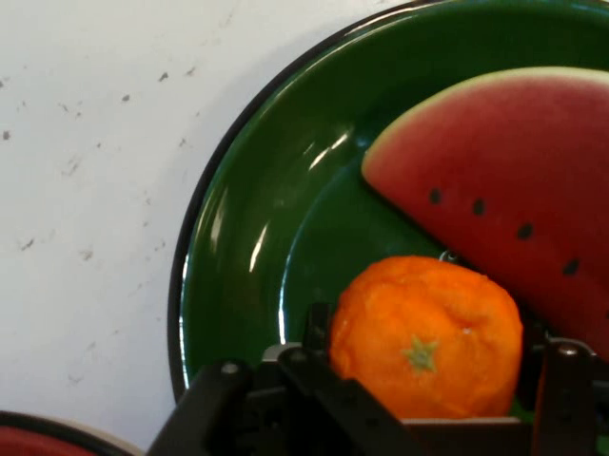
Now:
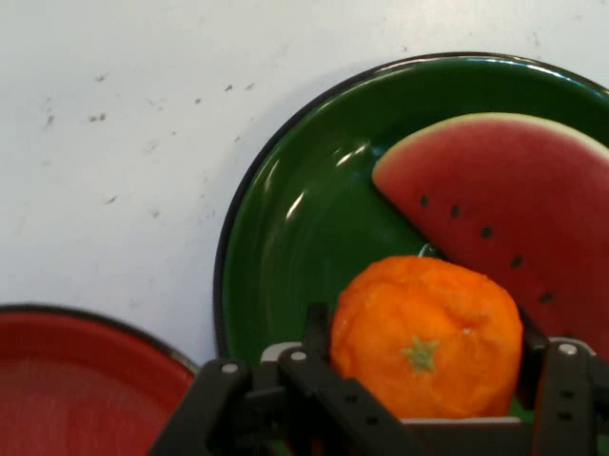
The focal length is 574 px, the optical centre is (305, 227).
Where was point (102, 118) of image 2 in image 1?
[6, 136]
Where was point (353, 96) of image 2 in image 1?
[324, 68]
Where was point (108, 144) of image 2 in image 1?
[16, 171]
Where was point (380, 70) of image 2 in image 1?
[355, 30]
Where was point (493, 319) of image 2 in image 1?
moved
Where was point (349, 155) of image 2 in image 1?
[328, 149]
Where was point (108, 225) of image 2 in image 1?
[28, 277]
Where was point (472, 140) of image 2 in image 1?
[492, 108]
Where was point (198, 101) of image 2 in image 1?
[126, 98]
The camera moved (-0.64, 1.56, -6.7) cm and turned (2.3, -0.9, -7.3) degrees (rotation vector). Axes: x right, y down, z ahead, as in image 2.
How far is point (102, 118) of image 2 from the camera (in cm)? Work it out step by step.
Same point in image 1: (6, 136)
Lens distortion: small
Without the rotation = (6, 136) rotated by (-2.3, 0.9, 7.3) degrees = (32, 124)
Shift in x = 32 - 102 = -70 px
Pixels from centre = 32 - 305 = -273 px
Depth = (focal length × move right - pixels from centre × move ahead) / shift = (574 × (-0.64) - (-273) × (-6.7)) / (-70) = (-367.36 - 1829.1) / (-70) = -2196.46 / (-70) = 31.4 cm
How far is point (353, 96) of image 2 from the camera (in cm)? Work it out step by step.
Same point in image 1: (324, 68)
Lens distortion: small
Without the rotation = (324, 68) rotated by (-2.3, 0.9, 7.3) degrees = (351, 97)
Shift in x = 351 - 353 = -2 px, too small to triangulate
Estimated depth ≈ 27.6 cm
